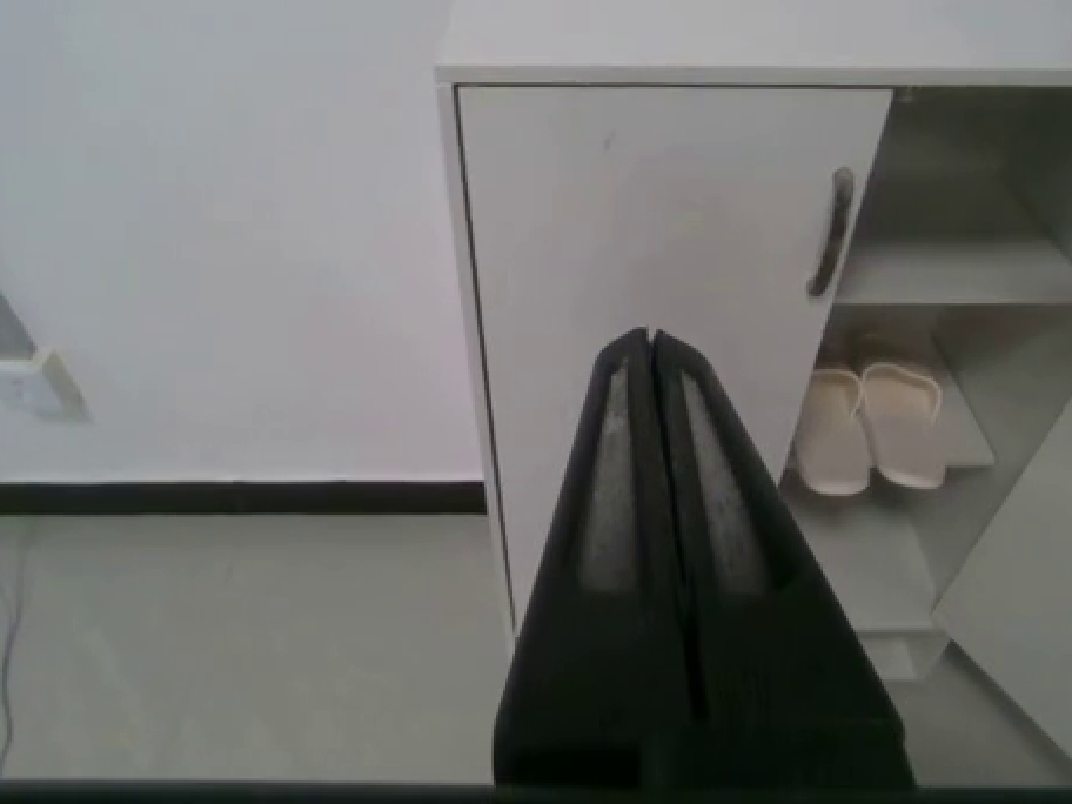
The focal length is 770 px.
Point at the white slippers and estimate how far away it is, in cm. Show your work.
Location: (880, 419)
Endpoints: (866, 425), (939, 425)
Size in the image = 939 - 866 = 73 px
True size ≈ 7.0 cm
Distance from the camera = focal length * true size / size in the image = 770 * 7.0 / 73 = 73.8 cm
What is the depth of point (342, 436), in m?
0.95
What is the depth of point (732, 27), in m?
0.41
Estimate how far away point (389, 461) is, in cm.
99.1
